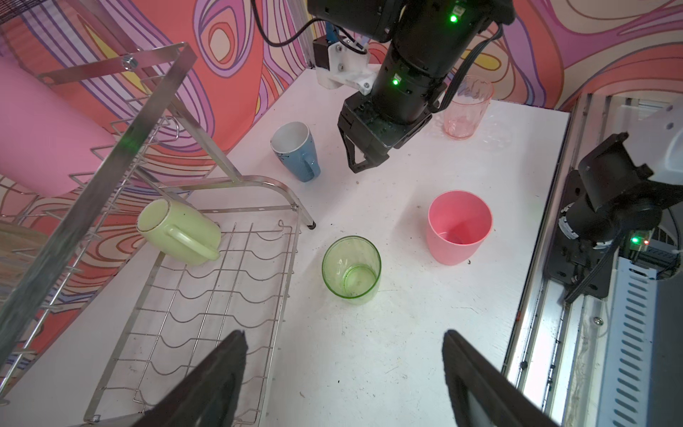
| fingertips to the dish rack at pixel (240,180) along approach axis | 0.285 m |
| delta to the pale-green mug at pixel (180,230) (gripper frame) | 0.245 m to the left, 0.102 m down and 0.255 m forward |
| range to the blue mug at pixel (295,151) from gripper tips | 0.397 m |
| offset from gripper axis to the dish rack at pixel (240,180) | 0.153 m to the left and 0.038 m down |
